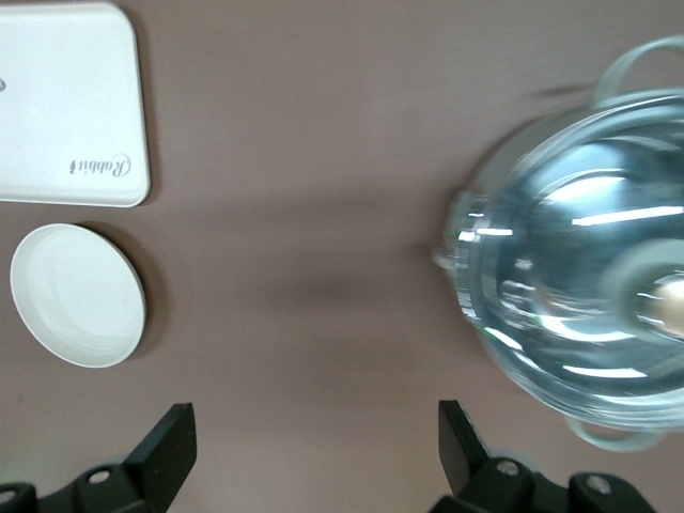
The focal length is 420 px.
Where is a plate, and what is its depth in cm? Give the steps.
Position in the image: (78, 296)
Edges: (23, 239), (134, 350)
Size in the image = √((134 - 23)² + (350 - 239)²) = 157 px
Real size ≈ 20.8 cm
Depth = focal length · real size / size in the image = 420 · 20.8 / 157 = 55.6 cm
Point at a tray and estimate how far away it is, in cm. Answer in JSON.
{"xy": [70, 102], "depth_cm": 48.3}
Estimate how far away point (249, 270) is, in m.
0.499
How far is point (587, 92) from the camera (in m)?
0.377
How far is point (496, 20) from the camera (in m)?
0.377
